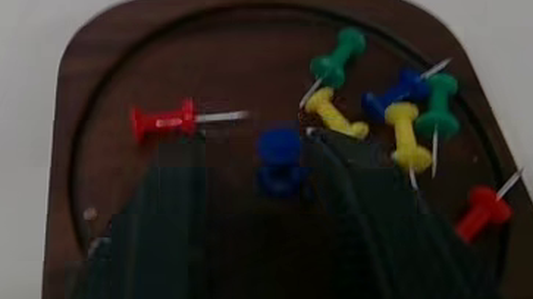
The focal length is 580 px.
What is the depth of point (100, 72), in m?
0.134
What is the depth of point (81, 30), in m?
0.141
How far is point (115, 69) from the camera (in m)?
0.136
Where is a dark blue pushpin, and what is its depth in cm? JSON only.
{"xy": [282, 178], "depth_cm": 11.7}
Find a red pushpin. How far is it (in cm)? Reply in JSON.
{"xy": [488, 207], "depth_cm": 12.1}
